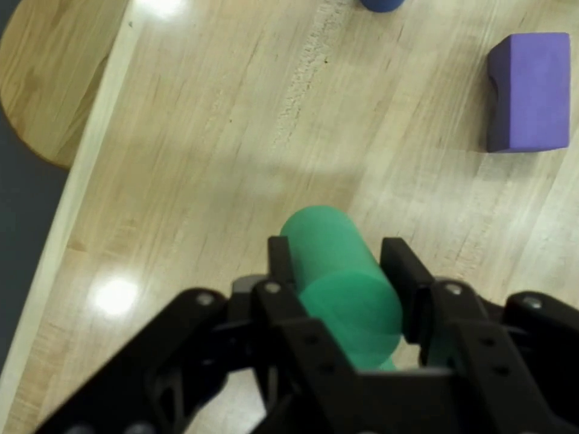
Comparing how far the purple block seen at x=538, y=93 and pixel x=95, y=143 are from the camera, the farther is pixel x=95, y=143.
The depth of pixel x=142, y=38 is 0.37 m.
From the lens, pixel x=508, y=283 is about 0.35 m away.
